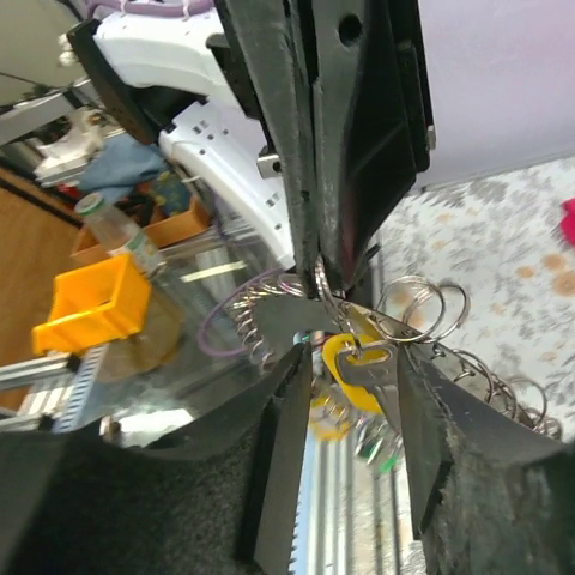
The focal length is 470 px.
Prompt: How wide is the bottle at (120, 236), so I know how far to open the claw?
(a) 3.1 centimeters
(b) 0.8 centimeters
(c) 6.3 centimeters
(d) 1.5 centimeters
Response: (c) 6.3 centimeters

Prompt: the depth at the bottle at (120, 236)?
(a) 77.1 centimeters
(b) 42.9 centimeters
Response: (a) 77.1 centimeters

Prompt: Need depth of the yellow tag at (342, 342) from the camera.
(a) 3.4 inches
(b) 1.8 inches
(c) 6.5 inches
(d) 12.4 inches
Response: (c) 6.5 inches

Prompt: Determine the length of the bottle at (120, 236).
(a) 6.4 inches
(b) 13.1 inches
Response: (a) 6.4 inches

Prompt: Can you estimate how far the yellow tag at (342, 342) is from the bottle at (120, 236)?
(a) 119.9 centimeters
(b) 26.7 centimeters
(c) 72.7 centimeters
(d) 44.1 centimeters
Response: (c) 72.7 centimeters

